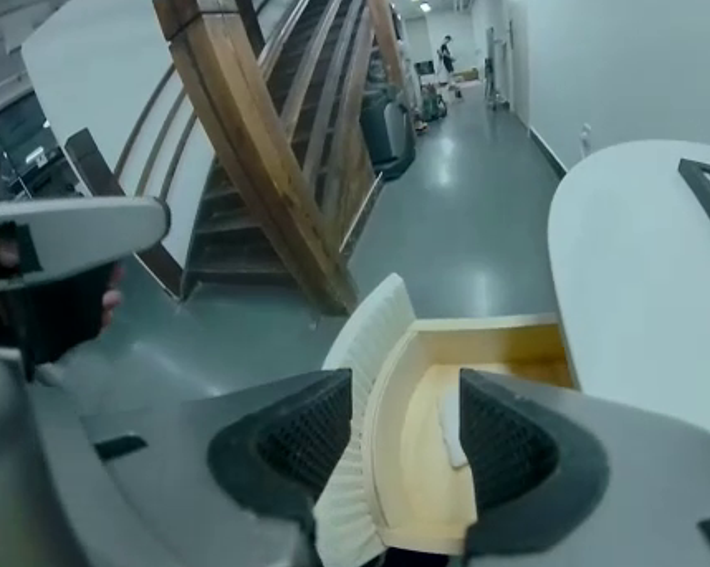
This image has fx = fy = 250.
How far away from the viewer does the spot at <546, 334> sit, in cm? The camera is 23.0 cm from the spot at <546, 334>.
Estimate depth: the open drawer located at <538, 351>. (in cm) Depth: 25.9 cm.
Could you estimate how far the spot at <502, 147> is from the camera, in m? Roughly 1.750 m.
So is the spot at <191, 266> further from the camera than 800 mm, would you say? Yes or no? Yes.
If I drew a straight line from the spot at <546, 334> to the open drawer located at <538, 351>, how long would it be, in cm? roughly 4.2 cm
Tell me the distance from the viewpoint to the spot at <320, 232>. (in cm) Around 90.9 cm.
